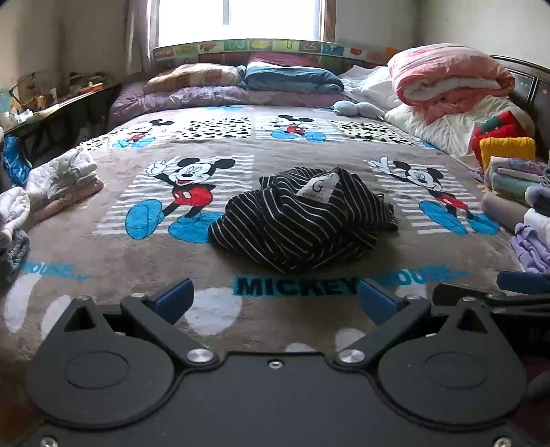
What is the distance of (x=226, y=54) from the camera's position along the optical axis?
4.875 ft

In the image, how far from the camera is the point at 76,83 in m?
1.337

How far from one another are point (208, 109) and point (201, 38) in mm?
852

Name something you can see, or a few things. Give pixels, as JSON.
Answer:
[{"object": "window", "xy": [271, 17]}]

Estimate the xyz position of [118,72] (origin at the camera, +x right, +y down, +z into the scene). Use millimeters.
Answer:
(-1180, -1112, 1400)

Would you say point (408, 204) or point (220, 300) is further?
point (408, 204)

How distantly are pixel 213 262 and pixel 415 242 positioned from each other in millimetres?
336

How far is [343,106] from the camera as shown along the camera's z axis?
3.727ft

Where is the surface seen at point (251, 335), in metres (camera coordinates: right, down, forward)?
(-0.029, 0.128, 0.267)

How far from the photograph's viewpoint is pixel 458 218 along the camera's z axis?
462 mm

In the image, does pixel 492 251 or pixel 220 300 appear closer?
pixel 220 300

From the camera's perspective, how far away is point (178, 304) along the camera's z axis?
0.120 metres

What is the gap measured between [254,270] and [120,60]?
1959 millimetres

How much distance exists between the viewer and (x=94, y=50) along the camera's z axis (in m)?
1.250

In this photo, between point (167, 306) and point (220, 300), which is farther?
point (220, 300)

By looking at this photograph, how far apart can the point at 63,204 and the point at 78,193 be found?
48 millimetres

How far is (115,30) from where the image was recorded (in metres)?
1.203

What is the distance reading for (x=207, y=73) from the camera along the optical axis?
1.281 metres
